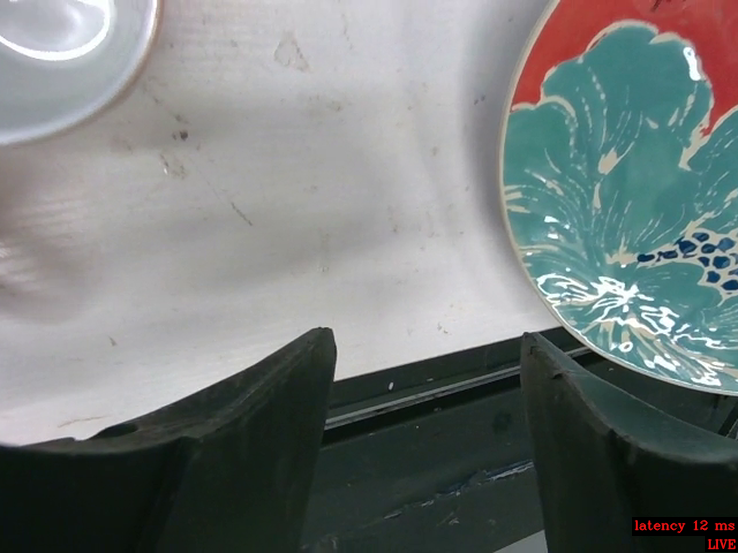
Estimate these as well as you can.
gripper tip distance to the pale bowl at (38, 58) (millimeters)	149
